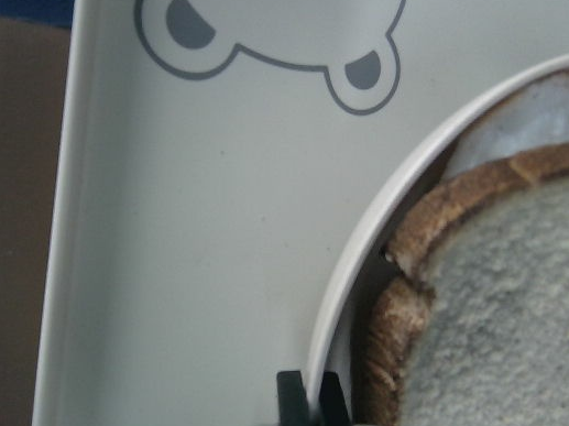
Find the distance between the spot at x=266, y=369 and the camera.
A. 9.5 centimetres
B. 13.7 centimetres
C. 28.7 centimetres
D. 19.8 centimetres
D.
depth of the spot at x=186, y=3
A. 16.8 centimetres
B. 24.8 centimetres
A.
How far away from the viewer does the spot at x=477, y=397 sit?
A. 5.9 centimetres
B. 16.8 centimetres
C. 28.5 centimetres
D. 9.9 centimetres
B.
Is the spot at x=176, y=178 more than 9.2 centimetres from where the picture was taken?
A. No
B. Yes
B.
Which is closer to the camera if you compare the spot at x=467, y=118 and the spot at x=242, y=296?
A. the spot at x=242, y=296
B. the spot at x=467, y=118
B.
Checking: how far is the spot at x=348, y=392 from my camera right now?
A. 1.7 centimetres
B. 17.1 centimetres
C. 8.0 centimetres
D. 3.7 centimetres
B.
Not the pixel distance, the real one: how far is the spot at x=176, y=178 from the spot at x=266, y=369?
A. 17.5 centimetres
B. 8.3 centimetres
B.
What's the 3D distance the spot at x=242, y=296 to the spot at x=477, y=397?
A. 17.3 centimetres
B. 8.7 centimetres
B.
